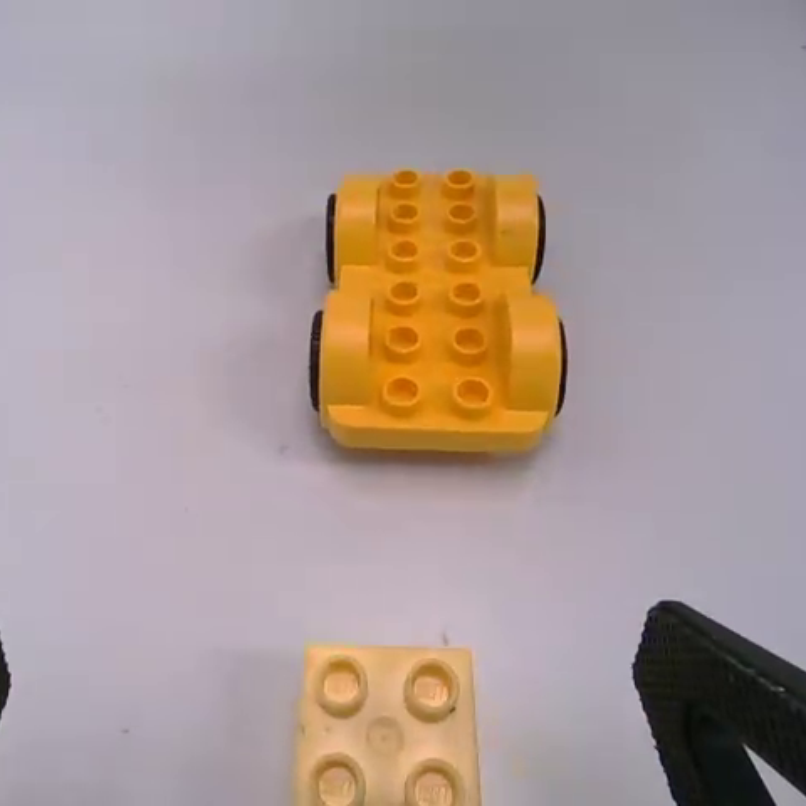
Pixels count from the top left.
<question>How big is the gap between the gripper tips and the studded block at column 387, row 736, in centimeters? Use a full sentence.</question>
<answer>The studded block at column 387, row 736 lies roughly 3.0 cm from the fingertips.</answer>
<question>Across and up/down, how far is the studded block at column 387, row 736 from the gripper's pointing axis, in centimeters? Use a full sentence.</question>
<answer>The in-plane displacement from the gripper axis to the studded block at column 387, row 736 amounts to 1.1 cm to the right and 2.7 cm down.</answer>
